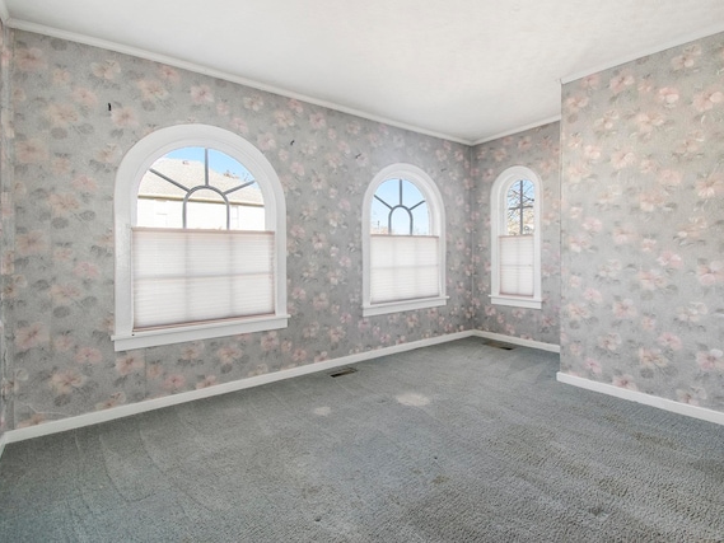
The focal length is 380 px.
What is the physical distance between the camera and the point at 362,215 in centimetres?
415

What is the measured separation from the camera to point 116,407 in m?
2.85

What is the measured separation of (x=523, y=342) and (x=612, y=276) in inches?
73.6

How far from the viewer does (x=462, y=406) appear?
9.55 feet

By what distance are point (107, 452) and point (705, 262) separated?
163 inches

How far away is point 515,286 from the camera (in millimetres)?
4849

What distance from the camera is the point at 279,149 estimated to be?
11.7ft

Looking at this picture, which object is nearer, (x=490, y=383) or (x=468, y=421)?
(x=468, y=421)

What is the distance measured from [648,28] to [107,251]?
13.5 ft

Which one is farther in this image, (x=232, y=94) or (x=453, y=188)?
(x=453, y=188)

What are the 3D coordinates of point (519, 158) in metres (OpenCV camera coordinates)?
(1.99, -1.42, 4.66)

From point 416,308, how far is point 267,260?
2.00 meters

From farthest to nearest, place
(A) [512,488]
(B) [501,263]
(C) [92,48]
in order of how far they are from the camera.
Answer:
(B) [501,263] > (C) [92,48] > (A) [512,488]

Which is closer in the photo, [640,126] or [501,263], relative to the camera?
[640,126]

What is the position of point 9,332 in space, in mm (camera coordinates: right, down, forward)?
(-2274, 396, 2548)

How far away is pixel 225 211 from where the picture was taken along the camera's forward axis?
11.1 feet

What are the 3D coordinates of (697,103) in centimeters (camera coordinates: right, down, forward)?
(237, -118, 256)

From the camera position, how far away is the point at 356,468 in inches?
83.4

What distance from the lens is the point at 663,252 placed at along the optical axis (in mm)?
2745

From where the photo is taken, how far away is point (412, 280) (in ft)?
15.6

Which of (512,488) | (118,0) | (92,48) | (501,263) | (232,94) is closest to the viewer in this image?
(512,488)

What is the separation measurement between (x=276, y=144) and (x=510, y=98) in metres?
2.34

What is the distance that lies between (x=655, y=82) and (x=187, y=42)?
11.4 feet
